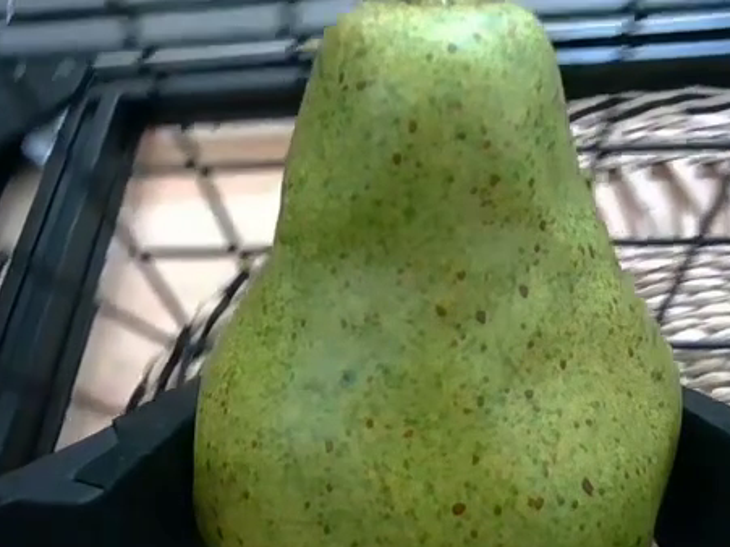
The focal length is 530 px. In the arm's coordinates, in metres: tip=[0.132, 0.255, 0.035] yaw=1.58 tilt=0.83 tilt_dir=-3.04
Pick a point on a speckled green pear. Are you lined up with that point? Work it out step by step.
Speckled green pear: at (436, 308)
Going straight down, the gripper lands at: (440, 386)
Gap right in the picture: about 0.000 m
Gap up in the picture: about -0.005 m (as if seen from straight overhead; perspective puts the point's pixel above the landing spot)
Picture right, in the arm's axes = (cos(yaw), sin(yaw)) = (cos(1.58), sin(1.58)) = (-0.009, 1.000)
Picture up, in the arm's axes = (-sin(yaw), cos(yaw)) = (-1.000, -0.009)
Move = gap right * picture right + gap up * picture up = 0.000 * (-0.009, 1.000) + (-0.005) * (-1.000, -0.009) = (0.005, 0.000) m
Goal = tip + move = (0.132, 0.255) + (0.005, 0.000) = (0.137, 0.255) m
Distance to move = sqrt(0.005^2 + 0.000^2) = 0.005 m
Lined up (within 0.02 m)? 0.005 < 0.02, so yes
